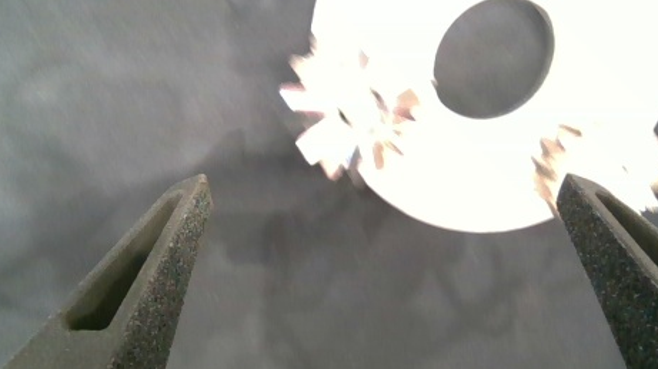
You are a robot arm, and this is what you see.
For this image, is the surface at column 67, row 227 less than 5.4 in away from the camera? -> no
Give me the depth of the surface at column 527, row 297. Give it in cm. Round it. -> 22 cm
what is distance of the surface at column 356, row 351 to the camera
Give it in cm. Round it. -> 23 cm
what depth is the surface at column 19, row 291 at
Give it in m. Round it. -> 0.23 m
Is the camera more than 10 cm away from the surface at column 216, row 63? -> yes
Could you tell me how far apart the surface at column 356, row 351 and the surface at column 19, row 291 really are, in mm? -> 169 mm
